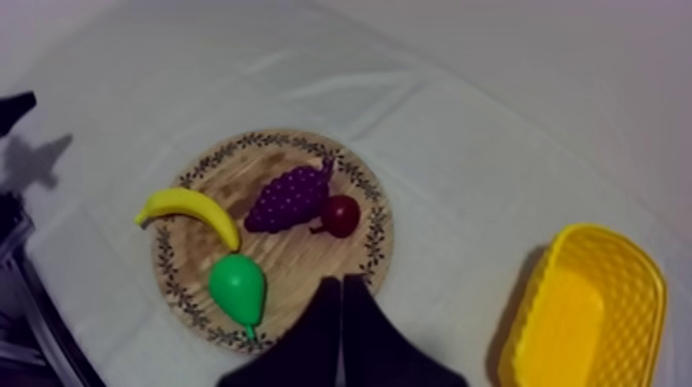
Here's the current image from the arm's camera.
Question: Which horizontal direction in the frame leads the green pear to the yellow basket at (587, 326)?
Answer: Right

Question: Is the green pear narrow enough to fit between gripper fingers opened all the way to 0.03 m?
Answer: No

